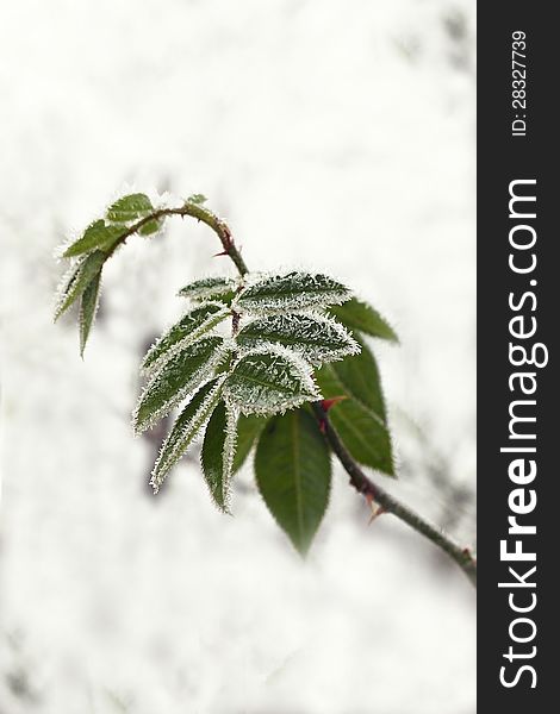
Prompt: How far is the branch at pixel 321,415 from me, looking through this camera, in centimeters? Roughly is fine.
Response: 32

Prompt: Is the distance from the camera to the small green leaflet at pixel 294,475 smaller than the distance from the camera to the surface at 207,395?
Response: No.

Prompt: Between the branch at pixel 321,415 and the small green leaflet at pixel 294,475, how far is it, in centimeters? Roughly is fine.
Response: 3

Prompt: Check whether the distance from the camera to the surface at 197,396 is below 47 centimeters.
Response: Yes.

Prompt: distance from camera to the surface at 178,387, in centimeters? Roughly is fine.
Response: 27

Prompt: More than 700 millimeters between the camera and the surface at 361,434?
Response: No.

